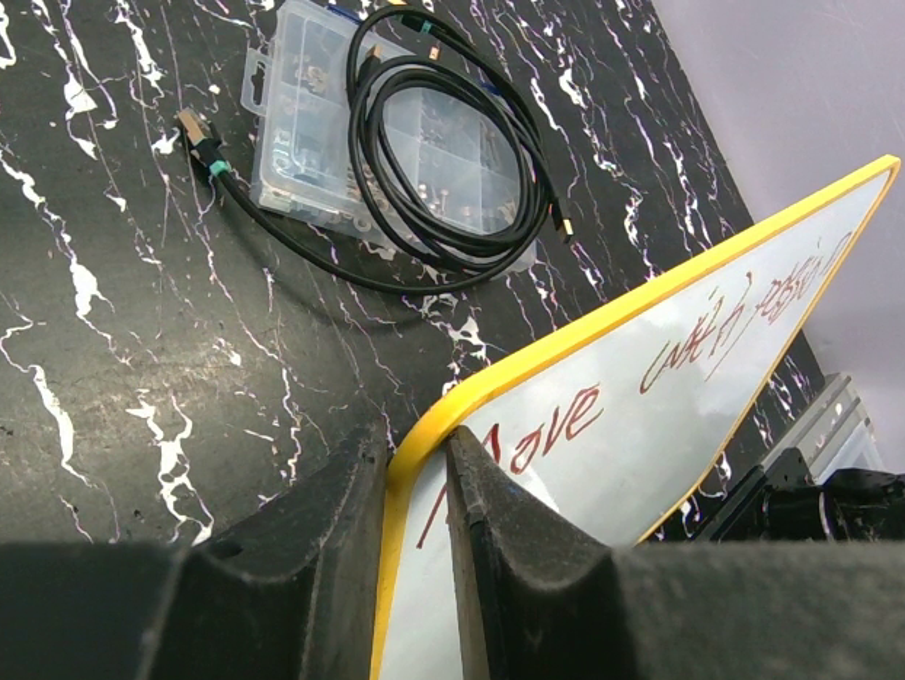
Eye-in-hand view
* **end effector approach offset of the whiteboard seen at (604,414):** 41 millimeters
* **the whiteboard left or right of hand:** right
